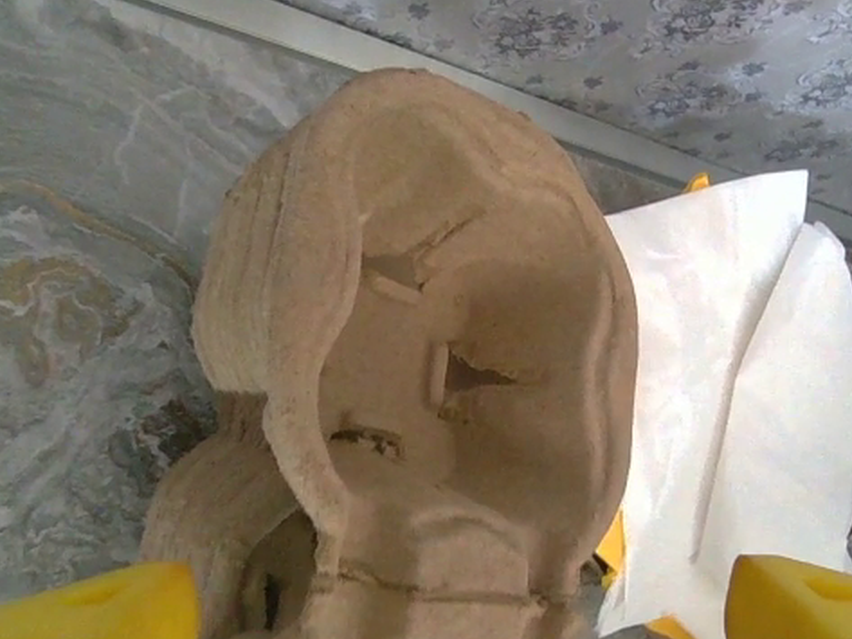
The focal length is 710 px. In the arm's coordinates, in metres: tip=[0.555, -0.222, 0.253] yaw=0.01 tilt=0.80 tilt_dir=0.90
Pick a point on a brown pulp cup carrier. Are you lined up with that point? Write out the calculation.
Brown pulp cup carrier: at (429, 395)
Spot straight below the gripper: (338, 555)
Gap right in the image ≈ 0.048 m
Gap up in the image ≈ 0.033 m
Image right, in the arm's axes = (cos(yaw), sin(yaw)) = (cos(0.01), sin(0.01)) = (1.000, 0.010)
Image up, in the arm's axes = (-sin(yaw), cos(yaw)) = (-0.010, 1.000)
Move = gap right × image right + gap up × image up = 0.048 × (1.000, 0.010) + 0.033 × (-0.010, 1.000) = (0.048, 0.033) m
Goal = tip + move = (0.555, -0.222) + (0.048, 0.033) = (0.603, -0.189) m
Length of the move = √(0.048² + 0.033²) = 0.058 m
Lined up (within 0.02 m)? 0.058 ≥ 0.02, so no
